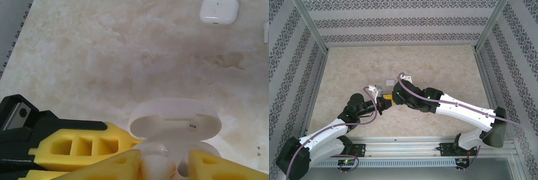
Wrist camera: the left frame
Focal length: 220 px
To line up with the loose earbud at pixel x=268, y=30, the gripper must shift right.
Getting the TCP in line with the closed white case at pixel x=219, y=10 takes 9 centimetres right and 2 centimetres up.
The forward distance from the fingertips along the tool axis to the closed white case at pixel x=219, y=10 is 28 centimetres.
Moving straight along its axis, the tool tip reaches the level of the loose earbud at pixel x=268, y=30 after 25 centimetres.
